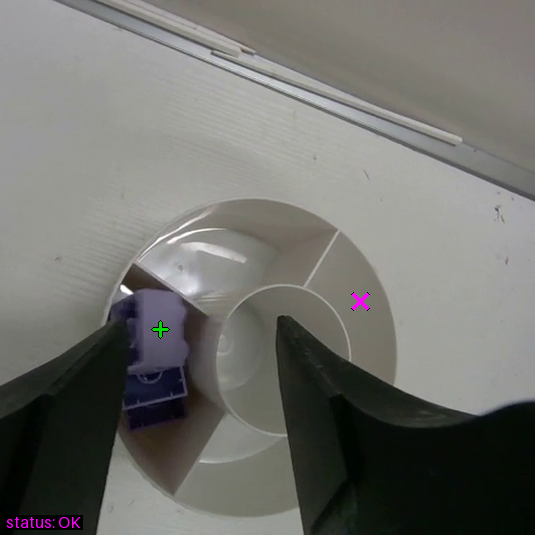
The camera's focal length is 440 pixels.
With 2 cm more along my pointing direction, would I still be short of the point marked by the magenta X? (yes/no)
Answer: Yes.
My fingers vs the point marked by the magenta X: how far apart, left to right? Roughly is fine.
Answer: 8 cm right.
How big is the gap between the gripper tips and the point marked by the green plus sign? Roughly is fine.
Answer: 4 cm.
